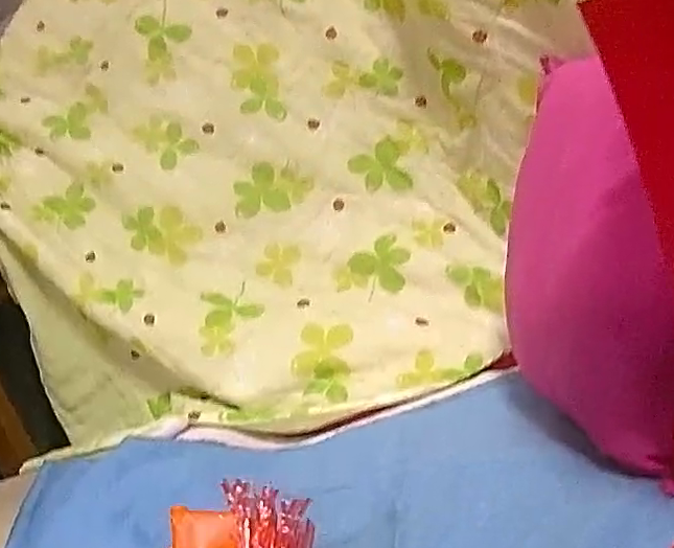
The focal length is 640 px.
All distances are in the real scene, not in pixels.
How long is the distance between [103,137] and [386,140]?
0.49 m

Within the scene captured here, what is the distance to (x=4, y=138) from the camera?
3.685 ft

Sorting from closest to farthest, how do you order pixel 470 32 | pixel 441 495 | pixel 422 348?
pixel 441 495 < pixel 470 32 < pixel 422 348

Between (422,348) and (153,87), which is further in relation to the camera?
(153,87)

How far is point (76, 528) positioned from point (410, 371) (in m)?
0.49

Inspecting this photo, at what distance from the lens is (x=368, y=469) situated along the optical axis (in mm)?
637

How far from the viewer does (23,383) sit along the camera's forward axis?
1.11 metres

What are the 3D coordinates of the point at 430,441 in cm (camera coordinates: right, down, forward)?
(9.8, 16.9, 64.6)

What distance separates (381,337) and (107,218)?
0.53 m

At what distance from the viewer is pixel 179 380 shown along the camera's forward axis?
996 millimetres

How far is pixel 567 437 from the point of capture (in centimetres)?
54.3

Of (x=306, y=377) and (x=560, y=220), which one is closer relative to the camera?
(x=560, y=220)

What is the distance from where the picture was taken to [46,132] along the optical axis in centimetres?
110.4

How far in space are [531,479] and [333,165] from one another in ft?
2.19

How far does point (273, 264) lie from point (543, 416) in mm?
547

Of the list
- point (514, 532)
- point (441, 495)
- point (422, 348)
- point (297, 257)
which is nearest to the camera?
point (514, 532)

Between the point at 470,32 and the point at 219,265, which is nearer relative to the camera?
the point at 470,32

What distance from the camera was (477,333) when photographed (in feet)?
2.93

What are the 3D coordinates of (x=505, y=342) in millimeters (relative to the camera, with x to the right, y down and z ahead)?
(234, 85, 878)

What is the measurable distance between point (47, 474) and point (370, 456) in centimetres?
45.2

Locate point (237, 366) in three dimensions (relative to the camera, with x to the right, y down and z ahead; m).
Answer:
(-0.147, 0.137, 0.937)

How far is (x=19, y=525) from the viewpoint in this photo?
27.71 inches

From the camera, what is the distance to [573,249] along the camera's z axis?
1.600 ft
